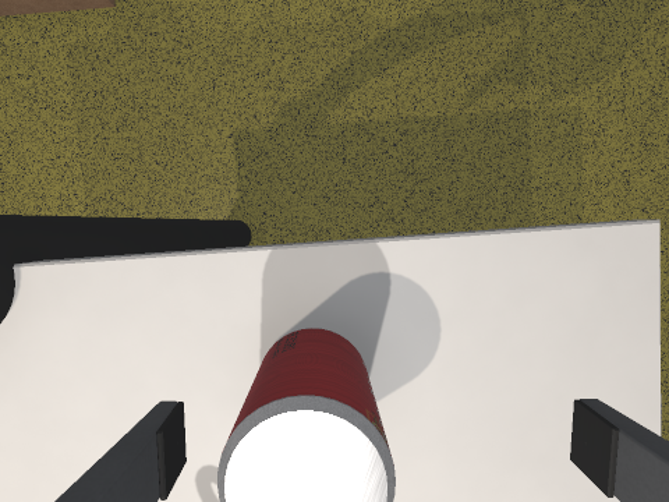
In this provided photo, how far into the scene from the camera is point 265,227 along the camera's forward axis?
3.665 feet

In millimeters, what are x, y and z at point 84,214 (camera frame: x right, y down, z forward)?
(-727, -107, 1099)

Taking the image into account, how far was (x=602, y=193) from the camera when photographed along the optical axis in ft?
3.73

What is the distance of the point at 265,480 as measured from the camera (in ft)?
0.51

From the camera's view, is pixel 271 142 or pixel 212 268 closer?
pixel 212 268

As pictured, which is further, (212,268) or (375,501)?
(212,268)

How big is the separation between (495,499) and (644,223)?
213mm

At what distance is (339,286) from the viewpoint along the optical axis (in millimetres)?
262

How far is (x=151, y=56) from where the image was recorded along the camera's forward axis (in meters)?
1.07

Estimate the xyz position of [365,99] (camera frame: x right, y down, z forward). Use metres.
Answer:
(0.086, -0.426, 1.099)

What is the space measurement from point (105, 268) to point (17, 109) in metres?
1.18

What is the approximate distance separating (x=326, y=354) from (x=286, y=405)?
0.06 meters

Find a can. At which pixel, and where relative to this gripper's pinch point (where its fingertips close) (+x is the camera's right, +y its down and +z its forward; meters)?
[308, 428], offset (-0.022, 0.023, 0.051)

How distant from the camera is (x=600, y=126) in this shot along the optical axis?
1.12 metres

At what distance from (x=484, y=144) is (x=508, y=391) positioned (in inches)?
38.72

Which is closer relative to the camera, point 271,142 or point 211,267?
point 211,267

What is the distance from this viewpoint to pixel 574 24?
43.33 inches

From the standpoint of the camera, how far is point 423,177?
112.0 centimetres
